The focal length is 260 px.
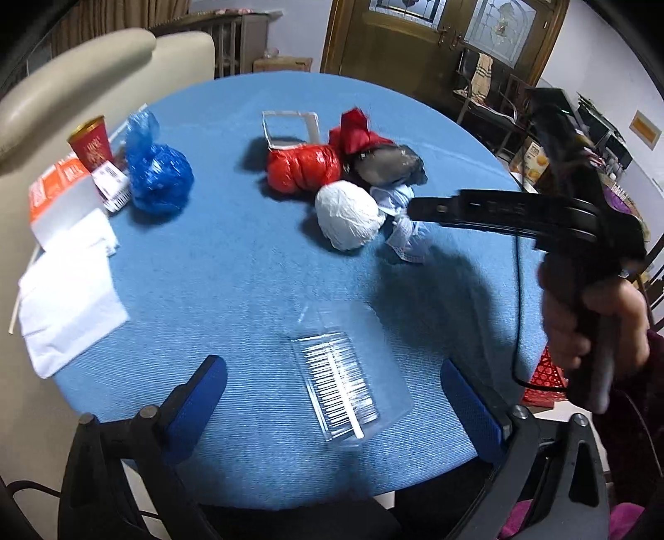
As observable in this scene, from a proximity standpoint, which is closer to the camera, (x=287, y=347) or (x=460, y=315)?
(x=287, y=347)

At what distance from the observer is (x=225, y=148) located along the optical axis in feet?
0.921

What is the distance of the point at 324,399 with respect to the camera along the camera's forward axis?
0.509 feet

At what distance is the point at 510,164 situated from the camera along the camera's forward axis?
190.9 centimetres

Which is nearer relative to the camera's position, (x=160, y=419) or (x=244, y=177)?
(x=160, y=419)

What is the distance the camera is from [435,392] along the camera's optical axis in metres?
0.167

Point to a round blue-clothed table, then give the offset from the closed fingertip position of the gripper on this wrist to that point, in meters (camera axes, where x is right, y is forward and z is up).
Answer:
(257, 266), offset (-0.058, 0.068, 0.051)

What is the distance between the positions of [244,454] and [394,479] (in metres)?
0.100

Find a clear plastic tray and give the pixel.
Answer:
(344, 377)

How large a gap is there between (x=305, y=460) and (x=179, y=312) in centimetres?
13.8

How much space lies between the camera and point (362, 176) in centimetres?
21.5

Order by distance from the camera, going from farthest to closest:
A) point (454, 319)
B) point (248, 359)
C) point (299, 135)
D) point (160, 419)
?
point (299, 135) → point (454, 319) → point (248, 359) → point (160, 419)

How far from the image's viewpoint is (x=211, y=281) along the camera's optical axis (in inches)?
7.28

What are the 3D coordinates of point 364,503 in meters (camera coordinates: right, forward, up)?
(0.022, 0.121, -0.142)

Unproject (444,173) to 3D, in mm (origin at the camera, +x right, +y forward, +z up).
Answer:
(168, 324, 167)

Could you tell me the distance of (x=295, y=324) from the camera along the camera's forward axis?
0.588 ft

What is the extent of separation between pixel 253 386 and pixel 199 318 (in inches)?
2.54

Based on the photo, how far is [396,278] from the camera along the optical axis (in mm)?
213

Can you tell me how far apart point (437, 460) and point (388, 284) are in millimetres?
147
